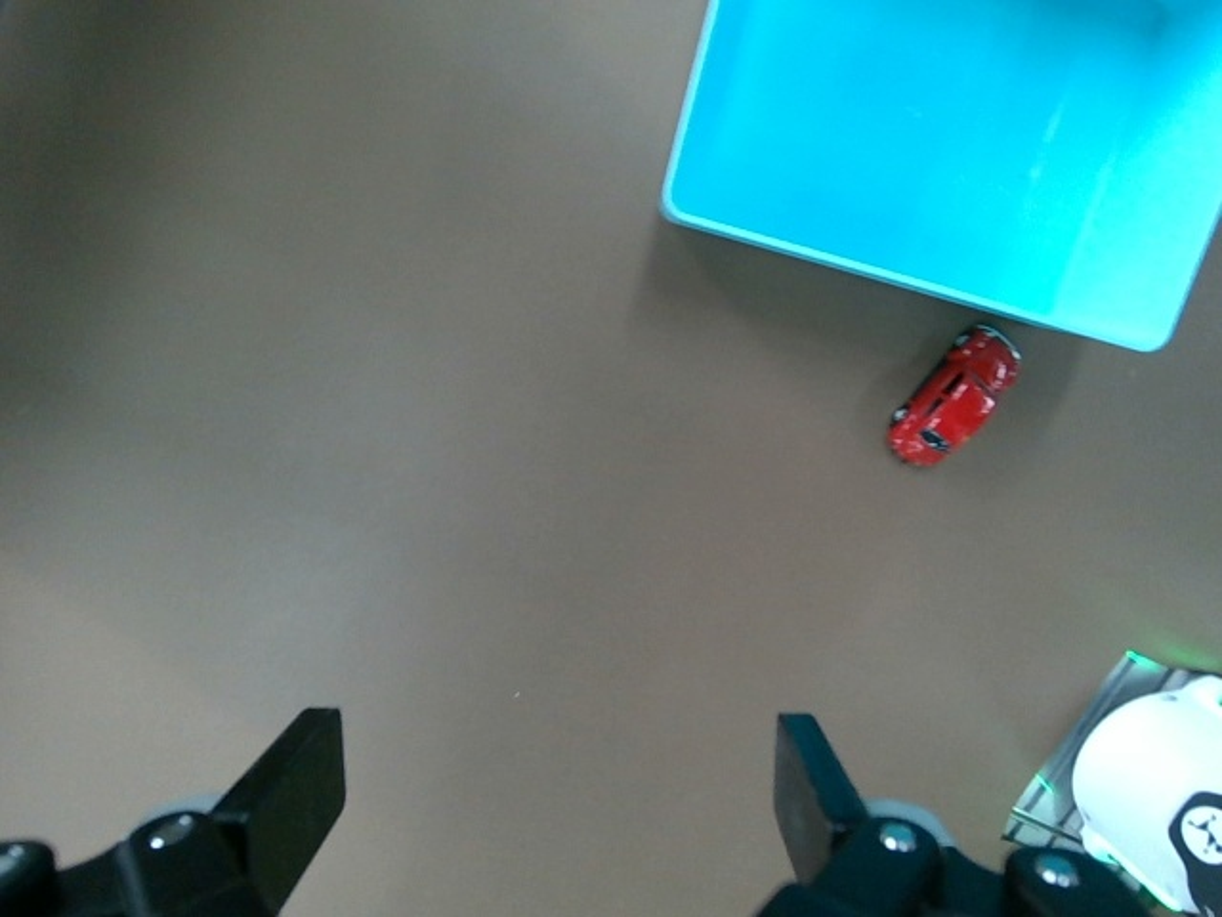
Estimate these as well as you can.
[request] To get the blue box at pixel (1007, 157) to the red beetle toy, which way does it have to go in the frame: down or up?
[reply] down
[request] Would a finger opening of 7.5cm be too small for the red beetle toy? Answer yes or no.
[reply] no
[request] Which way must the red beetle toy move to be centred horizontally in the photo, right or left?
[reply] left
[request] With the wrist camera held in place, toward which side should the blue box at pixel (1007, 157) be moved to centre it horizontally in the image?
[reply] left
